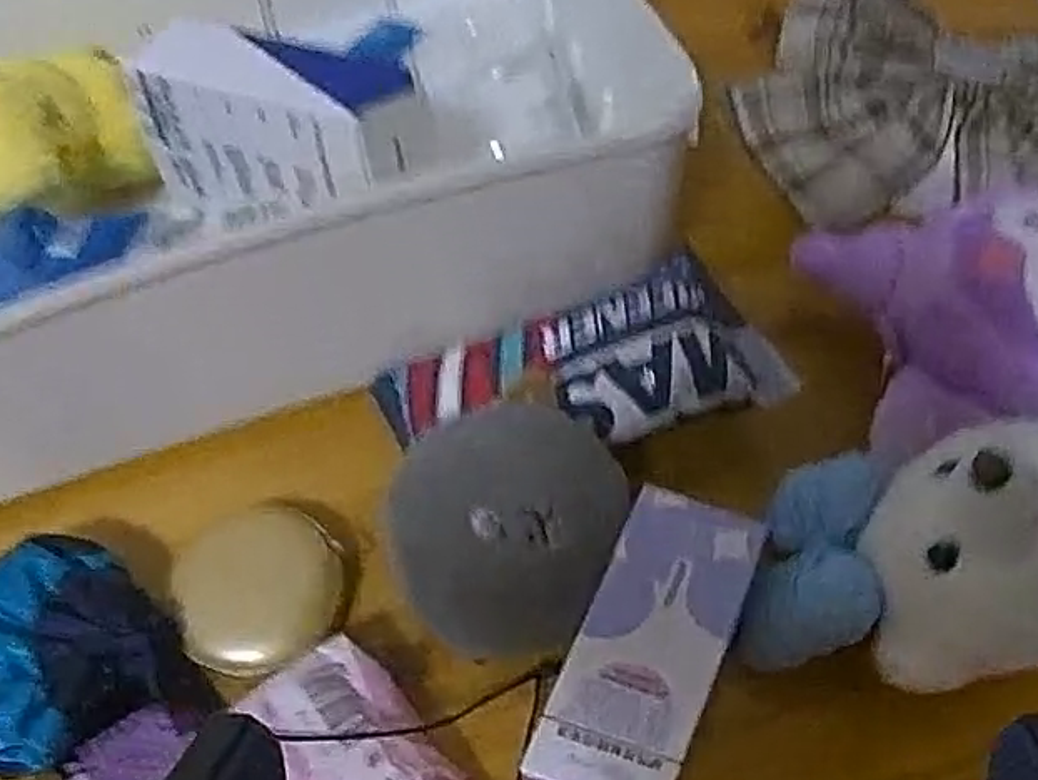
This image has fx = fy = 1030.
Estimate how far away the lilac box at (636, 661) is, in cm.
24.4
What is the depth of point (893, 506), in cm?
25.4
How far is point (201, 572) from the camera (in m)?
0.271
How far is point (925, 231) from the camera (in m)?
0.300
